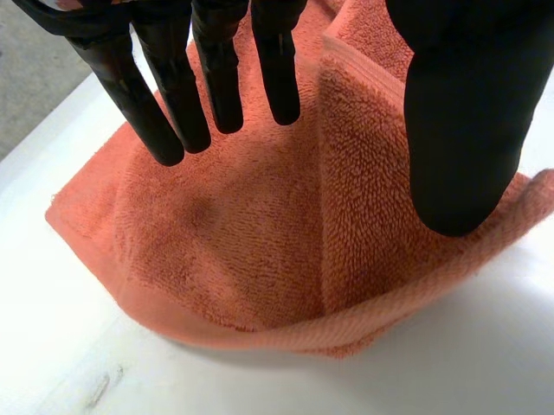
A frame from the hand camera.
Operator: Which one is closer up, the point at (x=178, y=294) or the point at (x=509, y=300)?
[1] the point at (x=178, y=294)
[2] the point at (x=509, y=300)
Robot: [2]
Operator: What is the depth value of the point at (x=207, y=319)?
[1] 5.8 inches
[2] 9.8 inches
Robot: [1]
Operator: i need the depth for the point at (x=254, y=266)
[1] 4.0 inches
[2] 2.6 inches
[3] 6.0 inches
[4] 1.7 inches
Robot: [3]
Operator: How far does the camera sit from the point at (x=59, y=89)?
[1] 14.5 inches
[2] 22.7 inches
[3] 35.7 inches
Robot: [2]
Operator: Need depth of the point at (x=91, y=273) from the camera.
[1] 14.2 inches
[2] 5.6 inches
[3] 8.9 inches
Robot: [3]
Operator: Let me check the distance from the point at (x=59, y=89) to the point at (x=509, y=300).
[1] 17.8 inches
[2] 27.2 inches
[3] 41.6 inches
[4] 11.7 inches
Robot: [2]
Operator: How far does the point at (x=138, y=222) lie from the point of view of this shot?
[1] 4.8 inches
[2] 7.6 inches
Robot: [2]
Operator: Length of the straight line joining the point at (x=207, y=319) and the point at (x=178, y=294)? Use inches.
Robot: 0.9 inches
